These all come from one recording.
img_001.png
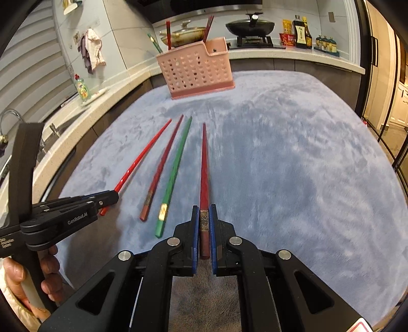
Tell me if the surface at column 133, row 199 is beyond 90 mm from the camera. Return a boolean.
true

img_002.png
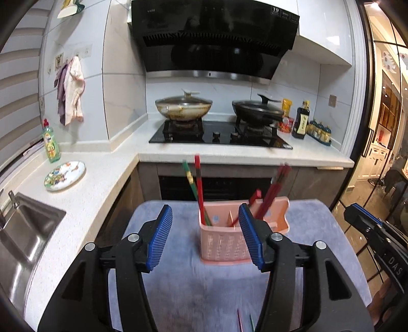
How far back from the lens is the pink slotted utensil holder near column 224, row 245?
268 mm

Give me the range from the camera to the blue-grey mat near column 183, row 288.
252 mm

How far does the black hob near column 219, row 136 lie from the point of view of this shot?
773 mm

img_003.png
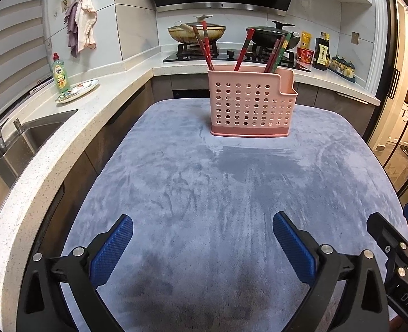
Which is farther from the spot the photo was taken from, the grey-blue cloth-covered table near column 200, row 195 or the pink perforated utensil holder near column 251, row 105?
the pink perforated utensil holder

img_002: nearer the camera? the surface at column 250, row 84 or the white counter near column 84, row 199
the white counter near column 84, row 199

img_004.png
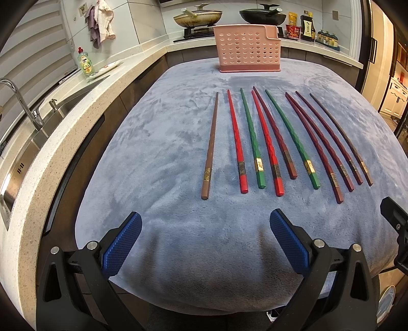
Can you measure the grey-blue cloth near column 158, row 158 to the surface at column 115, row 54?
905 mm

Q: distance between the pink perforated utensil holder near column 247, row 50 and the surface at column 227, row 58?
61 mm

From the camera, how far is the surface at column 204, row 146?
217 mm

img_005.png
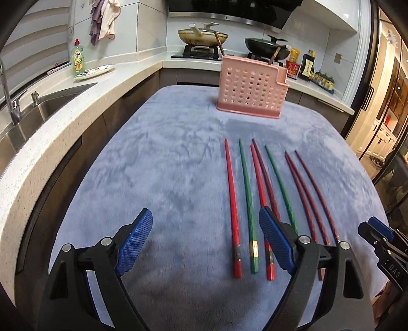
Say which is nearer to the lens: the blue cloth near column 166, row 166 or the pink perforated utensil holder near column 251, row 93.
the blue cloth

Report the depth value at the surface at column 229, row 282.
131 mm

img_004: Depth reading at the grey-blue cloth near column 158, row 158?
217 mm

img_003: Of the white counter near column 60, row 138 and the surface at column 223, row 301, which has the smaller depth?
the surface at column 223, row 301

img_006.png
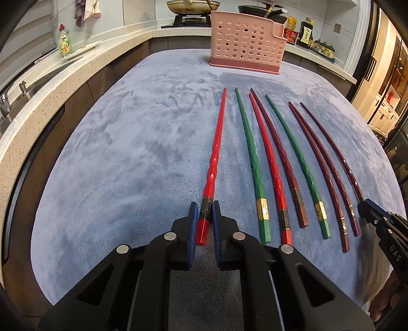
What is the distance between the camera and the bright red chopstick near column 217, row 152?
161 mm

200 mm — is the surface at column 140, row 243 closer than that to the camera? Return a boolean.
true

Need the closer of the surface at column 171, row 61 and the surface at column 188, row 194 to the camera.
the surface at column 188, row 194

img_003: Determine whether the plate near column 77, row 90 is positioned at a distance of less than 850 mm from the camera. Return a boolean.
true

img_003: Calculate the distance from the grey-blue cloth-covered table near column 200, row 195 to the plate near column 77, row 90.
651 mm

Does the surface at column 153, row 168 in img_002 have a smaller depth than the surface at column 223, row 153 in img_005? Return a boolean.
false

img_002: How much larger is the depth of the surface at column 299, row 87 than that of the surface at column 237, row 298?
785 mm

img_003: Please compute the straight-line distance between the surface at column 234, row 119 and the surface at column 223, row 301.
318 mm

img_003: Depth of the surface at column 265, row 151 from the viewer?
331 mm

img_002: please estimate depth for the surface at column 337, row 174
751 mm

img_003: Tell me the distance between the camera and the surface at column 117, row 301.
147 mm

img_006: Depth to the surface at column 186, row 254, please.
69 mm

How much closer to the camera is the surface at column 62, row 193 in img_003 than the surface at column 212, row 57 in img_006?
62 mm

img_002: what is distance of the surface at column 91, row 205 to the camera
346 mm

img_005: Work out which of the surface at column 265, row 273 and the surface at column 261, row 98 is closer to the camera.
the surface at column 265, row 273

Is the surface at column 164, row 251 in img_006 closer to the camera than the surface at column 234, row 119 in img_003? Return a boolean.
true

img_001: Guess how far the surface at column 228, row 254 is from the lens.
68 mm

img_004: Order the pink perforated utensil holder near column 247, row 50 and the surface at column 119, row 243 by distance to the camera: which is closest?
the surface at column 119, row 243

